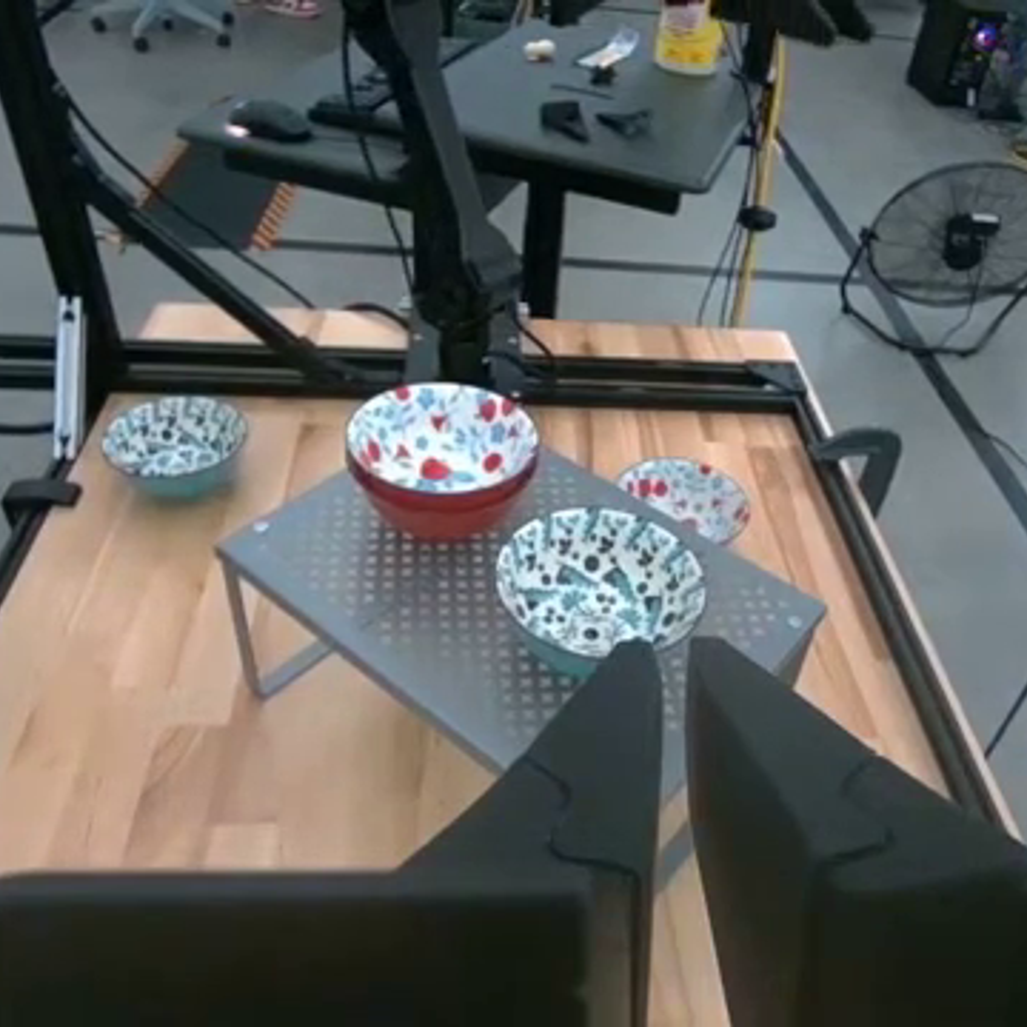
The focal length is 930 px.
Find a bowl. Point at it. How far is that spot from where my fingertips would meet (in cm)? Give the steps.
Where the fingertips would meet: at (681, 678), depth ≈ 10.9 cm
Bowl: at (600, 574), depth ≈ 56.7 cm
Forward = object depth - fingertip depth = 56.7 - 10.9 = 45.8 cm
Right of the fingertips ≈ -0.5 cm
Down from the fingertips ≈ 1.5 cm
Distance = sqrt(forward^2 + right^2 + down^2) = sqrt(45.8^2 + (-0.5)^2 + 1.5^2) = 45.8 cm
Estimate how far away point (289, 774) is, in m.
0.635
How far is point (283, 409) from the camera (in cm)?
94.1
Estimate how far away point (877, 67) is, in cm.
520.5
